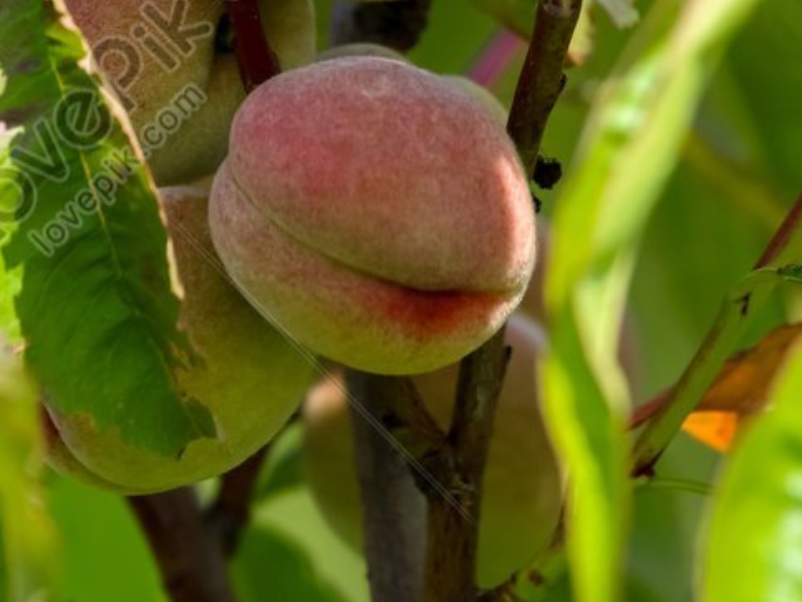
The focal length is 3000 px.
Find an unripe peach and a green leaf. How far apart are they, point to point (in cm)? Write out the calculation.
Unripe peach: at (373, 213), depth ≈ 41.5 cm
Green leaf: at (62, 178), depth ≈ 42.0 cm
Gap in the image plane ≈ 4.3 cm
Depth gap = 42.0 − 41.5 = 0.5 cm
Straight-line distance = √(gap in the image plane² + depth gap²) = √(4.3² + 0.5²) = 4.3 cm
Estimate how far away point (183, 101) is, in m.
0.454
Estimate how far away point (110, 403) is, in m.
0.422
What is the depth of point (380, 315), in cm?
41.8
